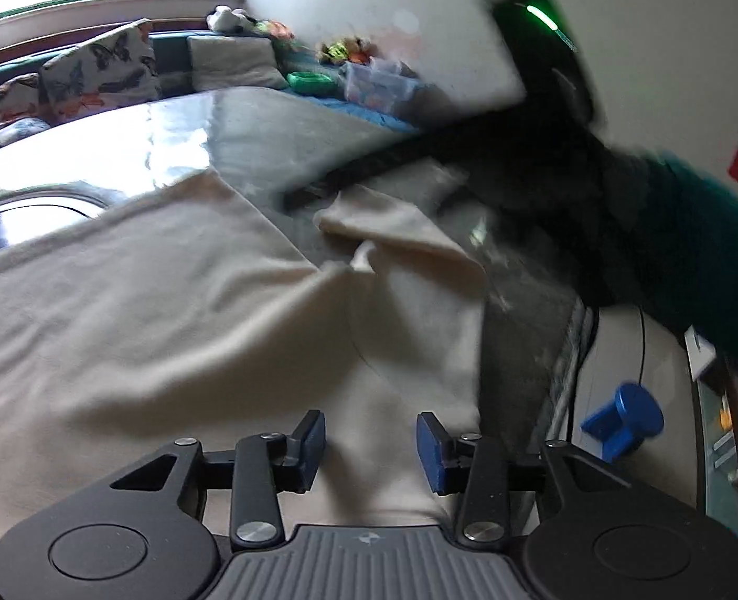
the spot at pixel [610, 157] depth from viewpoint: 16.8 cm
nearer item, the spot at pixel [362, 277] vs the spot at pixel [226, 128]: the spot at pixel [362, 277]
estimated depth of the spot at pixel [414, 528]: 5.9 cm
